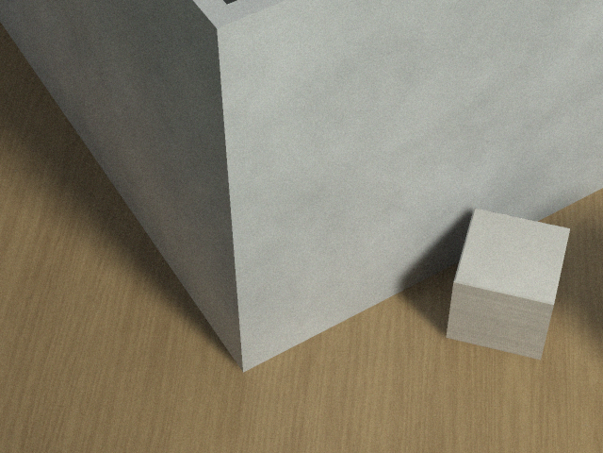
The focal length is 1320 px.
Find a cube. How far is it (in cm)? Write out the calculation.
Location: (507, 283)
Opposite edges: (491, 347), (520, 218)
Span in pixels = √((520 − 491)² + (347 − 218)²) = 132 px
Physical span ≈ 6.4 cm
Depth = focal length × physical span ÷ span in pixels = 1320 × 6.4 ÷ 132 = 64.0 cm
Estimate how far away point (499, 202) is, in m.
0.656
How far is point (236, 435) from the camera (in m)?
0.612
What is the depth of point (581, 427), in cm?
61.3
